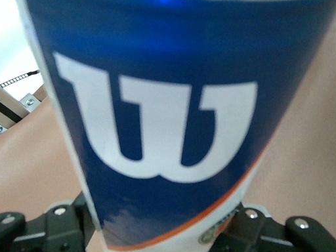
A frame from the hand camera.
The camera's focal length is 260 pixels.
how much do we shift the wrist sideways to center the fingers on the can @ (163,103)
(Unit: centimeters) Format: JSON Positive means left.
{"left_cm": -0.7}
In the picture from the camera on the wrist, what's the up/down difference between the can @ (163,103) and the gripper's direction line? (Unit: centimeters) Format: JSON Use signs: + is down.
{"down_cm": -7.1}
